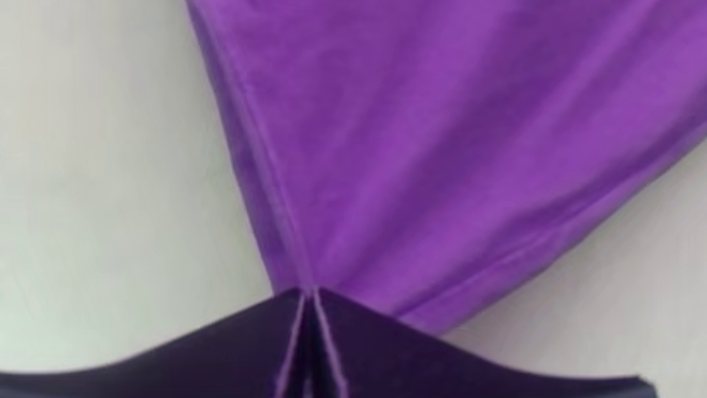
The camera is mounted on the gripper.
Q1. Which one is closer up, the spot at pixel column 681, row 247 or the spot at pixel column 357, row 284?
A1. spot at pixel column 357, row 284

Q2. Range to the spot at pixel column 457, row 272? [inches]
A2. 6.4

Q3. Find out if the spot at pixel column 426, row 154 is farther than 4 inches from the camera
(Y/N)
A3. Y.

Q4. Estimate the distance between the camera and the spot at pixel column 478, row 162. [inches]
A4. 6.4

